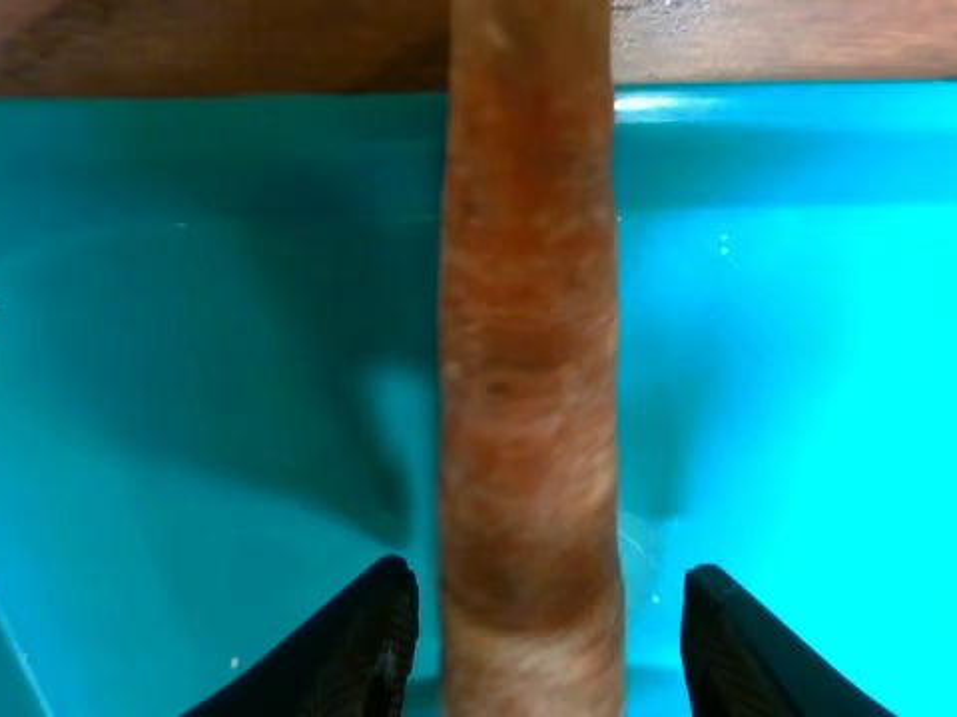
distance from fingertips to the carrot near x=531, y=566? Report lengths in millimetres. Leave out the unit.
18
